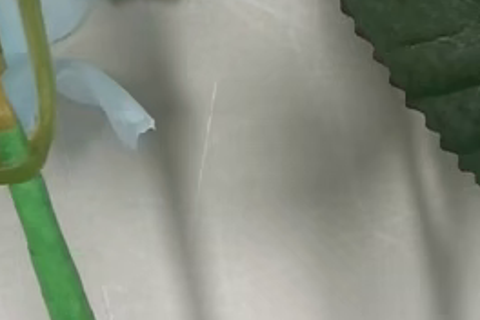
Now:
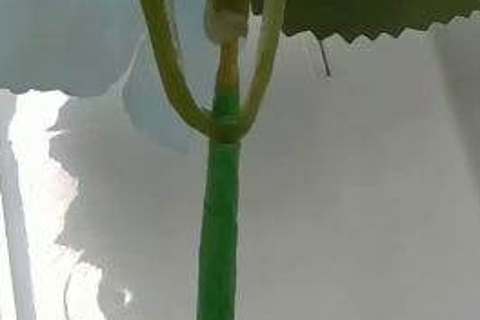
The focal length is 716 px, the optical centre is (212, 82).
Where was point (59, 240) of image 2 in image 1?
out of view
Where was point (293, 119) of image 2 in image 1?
out of view
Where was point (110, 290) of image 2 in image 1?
out of view
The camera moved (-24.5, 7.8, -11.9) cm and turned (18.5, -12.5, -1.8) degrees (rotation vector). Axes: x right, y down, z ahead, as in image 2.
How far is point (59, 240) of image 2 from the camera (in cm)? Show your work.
Match in image 1: out of view, so can't triangulate
Estimated depth ≈ 21.3 cm
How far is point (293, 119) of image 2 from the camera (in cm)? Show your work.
Match in image 1: out of view, so can't triangulate
Estimated depth ≈ 21.9 cm
